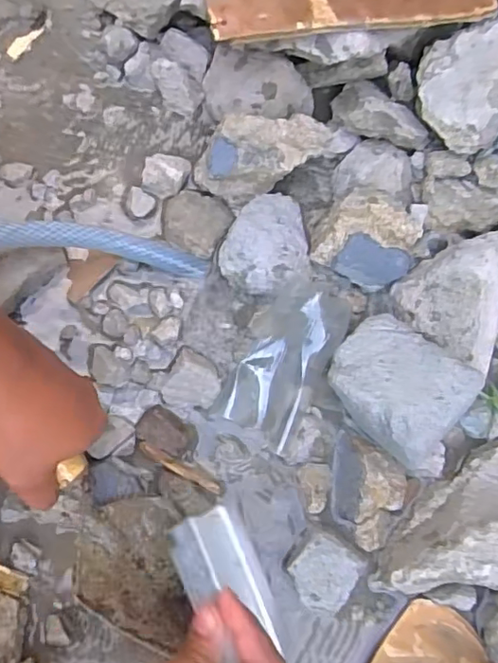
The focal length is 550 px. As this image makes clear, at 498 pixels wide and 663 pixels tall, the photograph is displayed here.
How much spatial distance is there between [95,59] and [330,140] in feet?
0.758

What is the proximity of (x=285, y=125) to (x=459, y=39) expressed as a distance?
0.164m

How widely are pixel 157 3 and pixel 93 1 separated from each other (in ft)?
0.236

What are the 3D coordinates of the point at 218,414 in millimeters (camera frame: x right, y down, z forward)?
(-25, 68, 448)

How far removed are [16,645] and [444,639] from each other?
320 mm

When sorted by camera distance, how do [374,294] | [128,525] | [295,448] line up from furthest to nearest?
[374,294], [295,448], [128,525]

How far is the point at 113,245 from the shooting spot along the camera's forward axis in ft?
1.467

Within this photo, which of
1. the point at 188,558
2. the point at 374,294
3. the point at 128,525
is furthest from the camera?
the point at 374,294

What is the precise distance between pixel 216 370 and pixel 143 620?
18.8cm

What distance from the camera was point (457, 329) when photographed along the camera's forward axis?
1.490ft

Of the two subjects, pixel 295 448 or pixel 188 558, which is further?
pixel 295 448

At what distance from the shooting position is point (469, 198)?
496mm

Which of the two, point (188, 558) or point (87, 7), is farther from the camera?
point (87, 7)

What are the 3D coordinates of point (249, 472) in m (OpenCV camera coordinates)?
(0.000, 0.112, 0.440)

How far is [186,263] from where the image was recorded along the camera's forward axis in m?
0.471

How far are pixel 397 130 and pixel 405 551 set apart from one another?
0.345m

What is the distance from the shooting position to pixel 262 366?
1.458ft

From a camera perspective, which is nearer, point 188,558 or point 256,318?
point 188,558

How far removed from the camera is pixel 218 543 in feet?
1.088

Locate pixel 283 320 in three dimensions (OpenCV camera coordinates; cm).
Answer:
(2.7, -0.8, 43.6)

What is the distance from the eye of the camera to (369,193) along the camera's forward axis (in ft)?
1.582

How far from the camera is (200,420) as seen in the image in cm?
44.3

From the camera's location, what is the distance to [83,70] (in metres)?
0.516
